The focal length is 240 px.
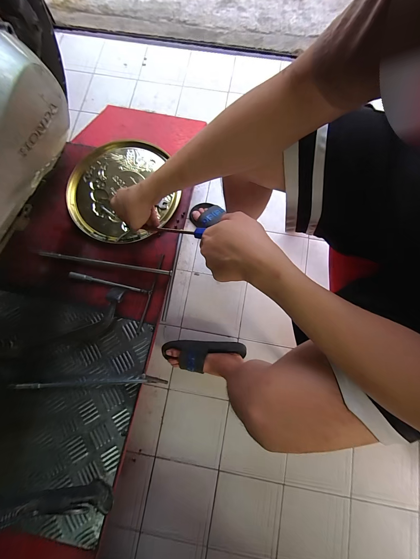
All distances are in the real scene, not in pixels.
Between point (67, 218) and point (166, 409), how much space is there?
0.629m

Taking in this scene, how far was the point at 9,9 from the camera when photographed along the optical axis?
31.7 cm

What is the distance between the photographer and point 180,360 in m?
0.725

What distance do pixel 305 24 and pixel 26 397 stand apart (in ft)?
5.916

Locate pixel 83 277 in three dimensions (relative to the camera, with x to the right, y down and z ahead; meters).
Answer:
(-0.275, -0.005, 0.521)

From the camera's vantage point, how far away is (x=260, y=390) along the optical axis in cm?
28.6

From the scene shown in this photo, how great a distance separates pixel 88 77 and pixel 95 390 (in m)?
1.258

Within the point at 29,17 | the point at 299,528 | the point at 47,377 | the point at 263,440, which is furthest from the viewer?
the point at 299,528

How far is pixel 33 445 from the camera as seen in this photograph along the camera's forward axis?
454mm

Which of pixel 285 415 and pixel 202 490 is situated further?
pixel 202 490

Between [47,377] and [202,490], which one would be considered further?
[202,490]

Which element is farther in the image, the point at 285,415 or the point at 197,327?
the point at 197,327

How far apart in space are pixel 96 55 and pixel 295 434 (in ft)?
5.062

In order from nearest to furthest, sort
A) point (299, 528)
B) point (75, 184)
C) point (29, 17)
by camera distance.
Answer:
point (29, 17), point (75, 184), point (299, 528)

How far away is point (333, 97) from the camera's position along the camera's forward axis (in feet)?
0.828

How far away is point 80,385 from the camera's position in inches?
18.70

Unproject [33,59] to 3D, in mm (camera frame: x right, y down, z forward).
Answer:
(-210, -261, 285)

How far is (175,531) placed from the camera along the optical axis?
71.1 centimetres

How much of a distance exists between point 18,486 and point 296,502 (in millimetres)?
732

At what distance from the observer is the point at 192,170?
1.168ft

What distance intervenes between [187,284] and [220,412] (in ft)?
1.435

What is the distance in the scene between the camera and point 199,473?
0.736 metres

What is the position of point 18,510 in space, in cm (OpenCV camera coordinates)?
(-21.0, 25.3, 26.2)
